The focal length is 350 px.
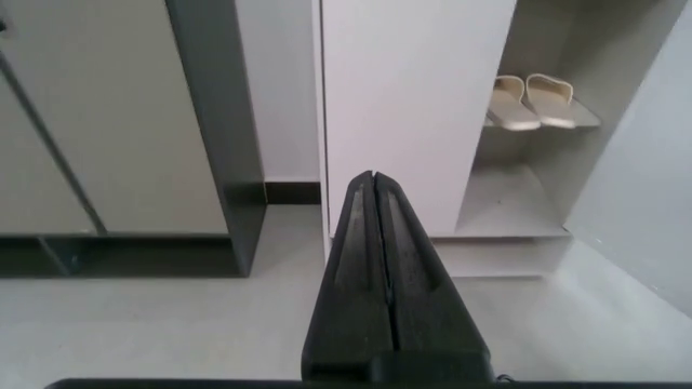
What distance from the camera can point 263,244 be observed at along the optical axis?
864mm

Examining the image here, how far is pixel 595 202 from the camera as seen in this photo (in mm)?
644

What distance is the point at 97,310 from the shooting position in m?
0.74

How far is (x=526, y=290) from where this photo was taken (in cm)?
78.7

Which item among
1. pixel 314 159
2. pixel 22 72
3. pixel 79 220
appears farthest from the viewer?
pixel 314 159

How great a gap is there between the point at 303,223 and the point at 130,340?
1.425ft

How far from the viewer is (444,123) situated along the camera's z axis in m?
0.55

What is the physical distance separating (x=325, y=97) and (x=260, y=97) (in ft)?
1.11

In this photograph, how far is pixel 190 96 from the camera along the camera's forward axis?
519 mm

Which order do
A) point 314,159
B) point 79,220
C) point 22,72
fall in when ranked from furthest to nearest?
1. point 314,159
2. point 79,220
3. point 22,72

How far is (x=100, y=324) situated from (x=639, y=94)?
3.373ft

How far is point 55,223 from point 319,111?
56.5 cm

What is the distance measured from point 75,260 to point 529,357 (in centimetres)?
96.2

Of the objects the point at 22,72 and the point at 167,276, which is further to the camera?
the point at 167,276

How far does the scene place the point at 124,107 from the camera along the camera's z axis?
0.53 meters

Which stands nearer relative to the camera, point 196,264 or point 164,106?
point 164,106

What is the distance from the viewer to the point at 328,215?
0.66 metres

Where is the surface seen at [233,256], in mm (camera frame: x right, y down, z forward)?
(-239, 126, 774)

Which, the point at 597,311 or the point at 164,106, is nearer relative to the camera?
the point at 164,106

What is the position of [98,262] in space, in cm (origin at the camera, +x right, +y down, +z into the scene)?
(-53.8, 14.1, 79.0)

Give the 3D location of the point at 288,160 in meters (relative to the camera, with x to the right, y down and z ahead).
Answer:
(-0.143, -0.095, 0.912)

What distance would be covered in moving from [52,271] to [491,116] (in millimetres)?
955

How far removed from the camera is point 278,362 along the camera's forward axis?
67.5 centimetres
